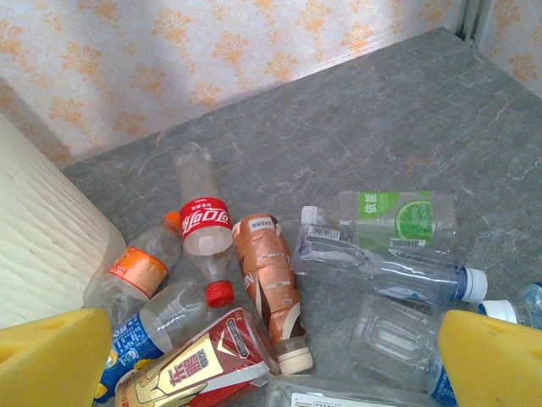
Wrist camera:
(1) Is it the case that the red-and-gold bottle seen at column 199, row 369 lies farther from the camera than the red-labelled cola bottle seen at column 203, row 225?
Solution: No
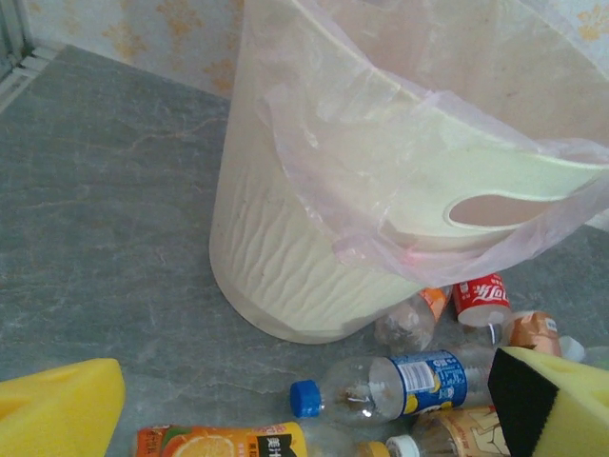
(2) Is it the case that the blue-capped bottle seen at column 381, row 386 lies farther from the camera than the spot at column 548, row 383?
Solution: Yes
